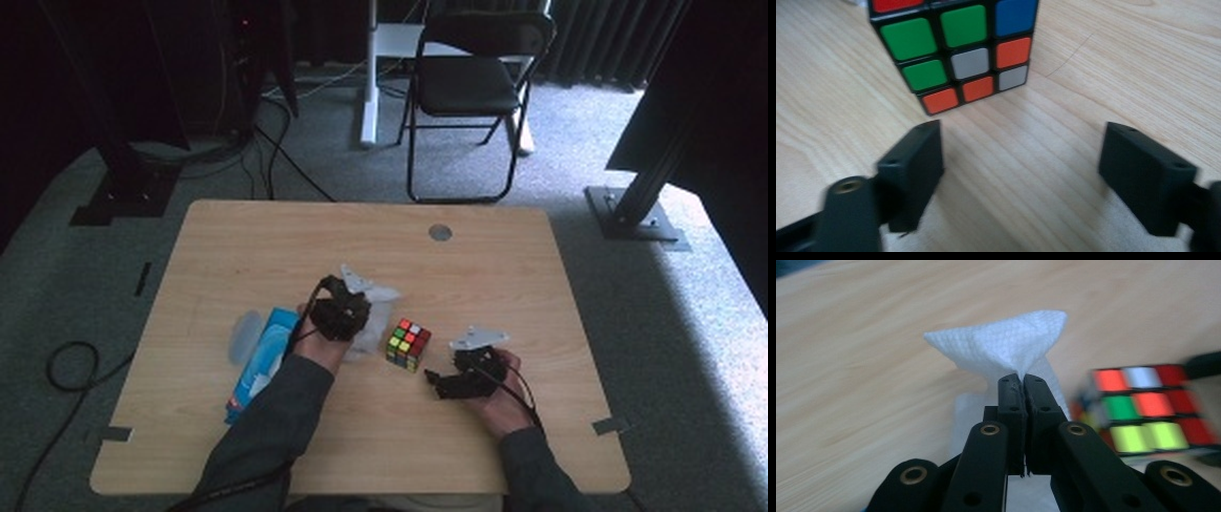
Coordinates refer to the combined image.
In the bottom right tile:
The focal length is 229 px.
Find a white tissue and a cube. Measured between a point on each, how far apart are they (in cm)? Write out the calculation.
White tissue: pixel (1007, 343), depth: about 10.8 cm
Cube: pixel (1148, 412), depth: about 13.2 cm
Gap in the image plane: about 9.1 cm
Depth gap = 13.2 - 10.8 = 2.4 cm
Total distance = sqrt(gap in the image plane^2 + depth gap^2) = sqrt(9.1^2 + 2.4^2) = 9.4 cm
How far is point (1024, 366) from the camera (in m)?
0.11
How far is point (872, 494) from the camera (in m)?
0.17
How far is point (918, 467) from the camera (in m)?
0.06
